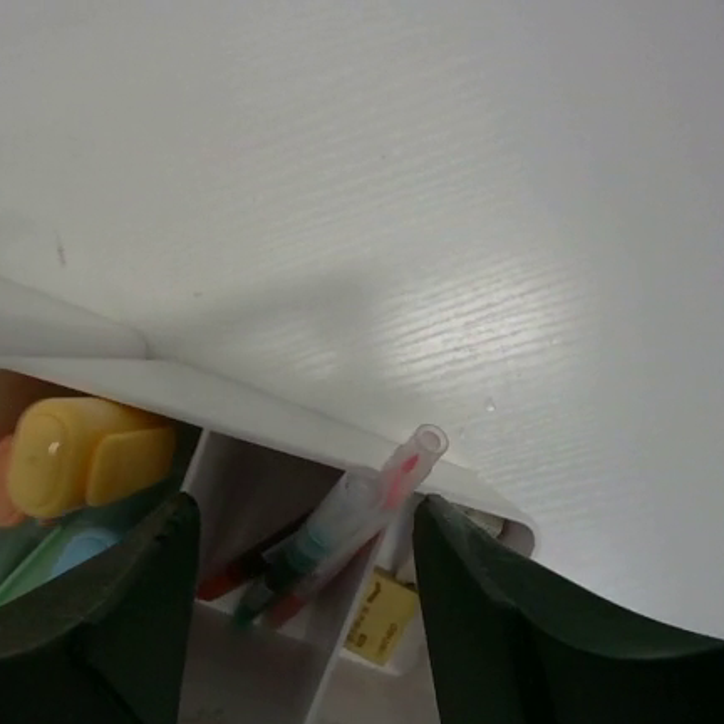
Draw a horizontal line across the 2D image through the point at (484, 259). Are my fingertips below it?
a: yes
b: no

a

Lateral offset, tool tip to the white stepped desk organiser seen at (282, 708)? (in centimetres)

Left by 0.9 centimetres.

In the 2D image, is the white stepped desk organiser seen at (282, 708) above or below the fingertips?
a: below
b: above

a

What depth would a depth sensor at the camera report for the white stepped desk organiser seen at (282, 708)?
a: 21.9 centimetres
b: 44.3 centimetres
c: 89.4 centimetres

a

